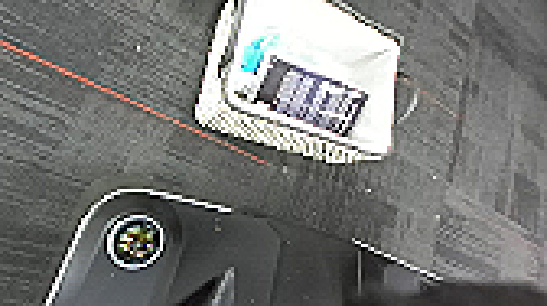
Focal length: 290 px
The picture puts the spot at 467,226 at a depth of 100.4 cm.
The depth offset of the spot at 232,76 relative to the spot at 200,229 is 14.3 cm.
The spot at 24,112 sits 49.3 cm from the camera.
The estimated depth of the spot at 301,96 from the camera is 61.3 cm.
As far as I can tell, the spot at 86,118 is 53.4 cm from the camera.
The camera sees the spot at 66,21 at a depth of 53.3 cm.
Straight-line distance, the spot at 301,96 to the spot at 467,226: 81.4 cm.
